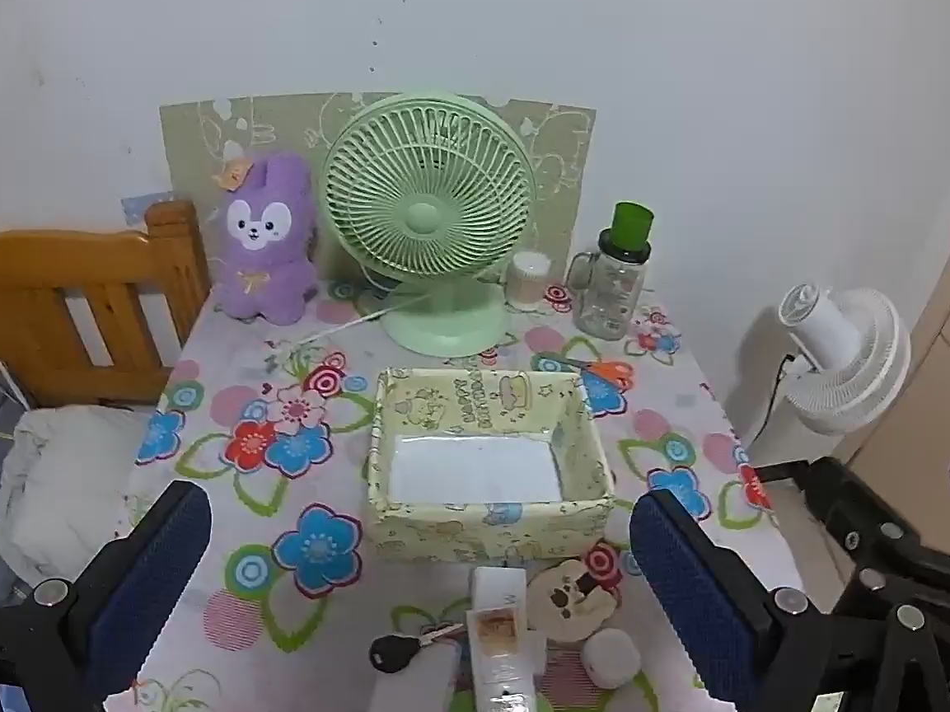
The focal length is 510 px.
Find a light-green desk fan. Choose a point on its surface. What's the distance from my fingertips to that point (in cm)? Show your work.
Where the fingertips would meet: pixel (416, 472), depth ≈ 13.1 cm
Light-green desk fan: pixel (427, 186), depth ≈ 45.3 cm
Forward = object depth − fingertip depth = 45.3 − 13.1 = 32.2 cm
Right of the fingertips ≈ 0.9 cm
Down from the fingertips ≈ -17.7 cm
Total distance = √(forward² + right² + down²) = √(32.2² + 0.9² + (-17.7)²) = 36.8 cm
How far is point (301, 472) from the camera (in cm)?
50.0
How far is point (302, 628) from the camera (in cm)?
37.3
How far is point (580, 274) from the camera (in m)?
0.68
